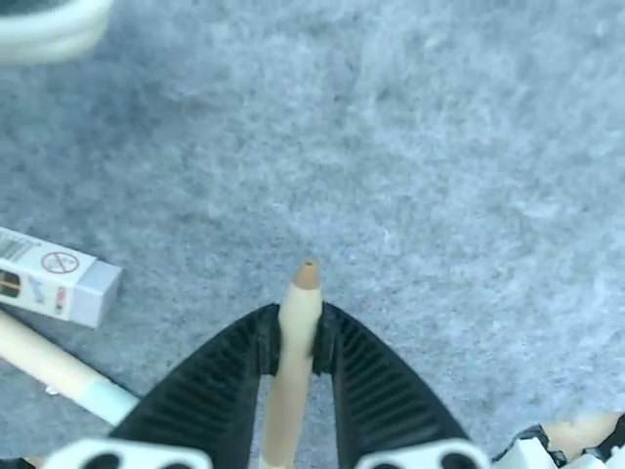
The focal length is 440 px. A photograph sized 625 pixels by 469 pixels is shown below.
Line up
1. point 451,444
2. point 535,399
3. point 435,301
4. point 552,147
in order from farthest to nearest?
point 535,399
point 435,301
point 552,147
point 451,444

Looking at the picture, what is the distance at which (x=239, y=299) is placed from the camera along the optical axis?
0.155m

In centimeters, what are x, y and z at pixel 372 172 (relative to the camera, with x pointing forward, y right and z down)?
(13.6, 1.5, -1.9)

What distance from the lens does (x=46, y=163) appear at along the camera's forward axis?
0.134m

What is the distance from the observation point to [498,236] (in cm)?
14.6

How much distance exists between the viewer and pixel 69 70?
0.404 feet

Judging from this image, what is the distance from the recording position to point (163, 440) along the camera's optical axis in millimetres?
78

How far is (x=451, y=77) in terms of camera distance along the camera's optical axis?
4.93 inches

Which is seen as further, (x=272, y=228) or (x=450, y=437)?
(x=272, y=228)

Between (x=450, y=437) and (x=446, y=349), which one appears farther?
(x=446, y=349)

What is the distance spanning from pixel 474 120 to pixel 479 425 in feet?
0.412

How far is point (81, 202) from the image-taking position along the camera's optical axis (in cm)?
14.0

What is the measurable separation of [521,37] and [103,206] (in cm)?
13.4

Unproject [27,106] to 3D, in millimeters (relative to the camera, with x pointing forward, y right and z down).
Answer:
(127, -86, -37)

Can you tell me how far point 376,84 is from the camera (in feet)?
0.412

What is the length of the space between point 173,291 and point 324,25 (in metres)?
0.099

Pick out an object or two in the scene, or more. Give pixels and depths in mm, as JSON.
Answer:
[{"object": "eraser box", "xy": [54, 275], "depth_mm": 133}, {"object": "beige pen", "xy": [301, 304], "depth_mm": 117}]

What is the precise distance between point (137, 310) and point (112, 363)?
0.090 feet
